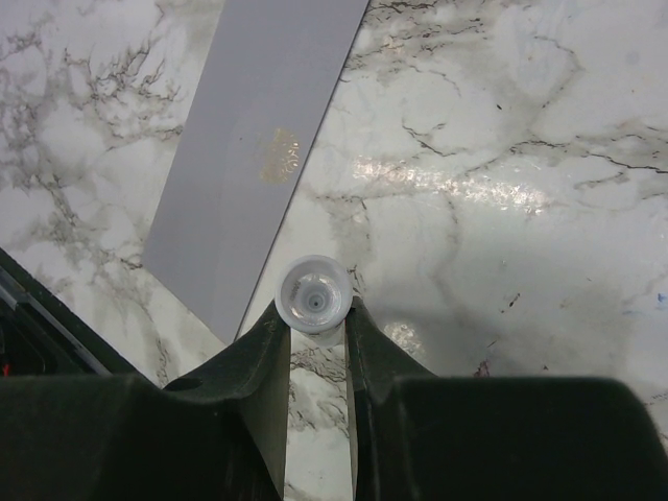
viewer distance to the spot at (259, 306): 0.227m
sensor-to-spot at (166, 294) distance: 0.276m
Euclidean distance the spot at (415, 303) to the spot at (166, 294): 0.180m
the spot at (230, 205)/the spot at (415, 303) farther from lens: the spot at (230, 205)
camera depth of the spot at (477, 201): 0.164m
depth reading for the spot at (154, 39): 0.301m
